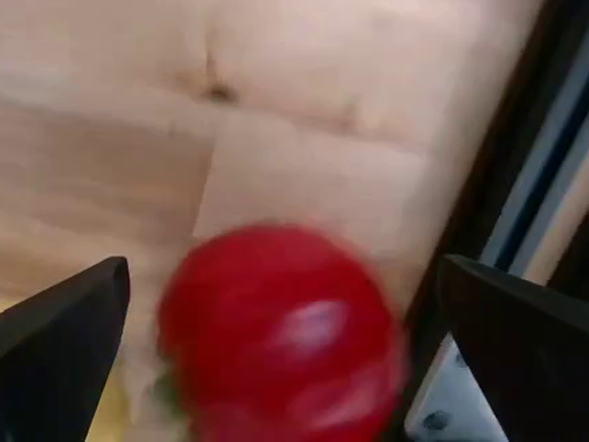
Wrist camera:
The fingertips will meet the red tomato located at column 283, row 341 after a gripper-frame move of zero centimetres left, two centimetres down and zero centimetres forward.
